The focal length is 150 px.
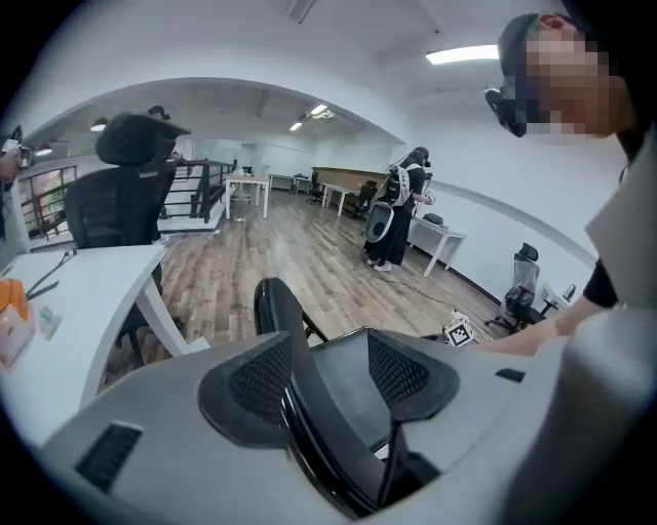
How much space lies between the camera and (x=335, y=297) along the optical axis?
1.402 meters

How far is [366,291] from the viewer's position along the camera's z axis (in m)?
1.577

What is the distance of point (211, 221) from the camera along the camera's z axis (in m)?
2.129

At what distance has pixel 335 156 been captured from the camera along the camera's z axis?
5285mm

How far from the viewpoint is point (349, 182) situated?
15.870 feet

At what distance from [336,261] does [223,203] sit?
3087 mm

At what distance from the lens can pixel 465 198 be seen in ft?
7.007

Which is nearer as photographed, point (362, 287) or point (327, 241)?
point (362, 287)

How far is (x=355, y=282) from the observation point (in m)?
1.686

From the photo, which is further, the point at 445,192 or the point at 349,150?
the point at 349,150

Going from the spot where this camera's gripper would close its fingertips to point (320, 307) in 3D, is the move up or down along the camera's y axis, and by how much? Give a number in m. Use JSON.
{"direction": "down", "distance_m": 0.366}

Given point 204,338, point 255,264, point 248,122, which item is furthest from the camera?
point 248,122

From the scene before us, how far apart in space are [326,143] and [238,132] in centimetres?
355.8

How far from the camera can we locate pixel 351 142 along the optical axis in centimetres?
441.5

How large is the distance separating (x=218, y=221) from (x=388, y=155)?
13.444ft

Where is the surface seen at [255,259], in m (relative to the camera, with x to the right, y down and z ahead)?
(-0.830, 0.027, 1.657)

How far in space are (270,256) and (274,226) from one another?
113.5 cm

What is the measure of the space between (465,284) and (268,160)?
739.8cm

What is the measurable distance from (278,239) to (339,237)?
1134mm

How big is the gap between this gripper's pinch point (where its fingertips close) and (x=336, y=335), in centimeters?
106.6

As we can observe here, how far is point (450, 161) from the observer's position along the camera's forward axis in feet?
7.079

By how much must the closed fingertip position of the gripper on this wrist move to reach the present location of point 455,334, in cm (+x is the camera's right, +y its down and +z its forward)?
(38.3, 18.5, 25.7)

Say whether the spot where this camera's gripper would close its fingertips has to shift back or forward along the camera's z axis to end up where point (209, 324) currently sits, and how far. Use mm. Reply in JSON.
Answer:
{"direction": "forward", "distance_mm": 750}

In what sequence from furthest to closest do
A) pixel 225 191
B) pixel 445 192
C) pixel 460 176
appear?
pixel 225 191
pixel 445 192
pixel 460 176

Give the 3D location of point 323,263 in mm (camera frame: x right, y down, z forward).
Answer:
(-54, 68, 1914)

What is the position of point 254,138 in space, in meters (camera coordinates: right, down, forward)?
(-2.889, -4.641, 4.803)

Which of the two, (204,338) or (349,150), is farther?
(349,150)
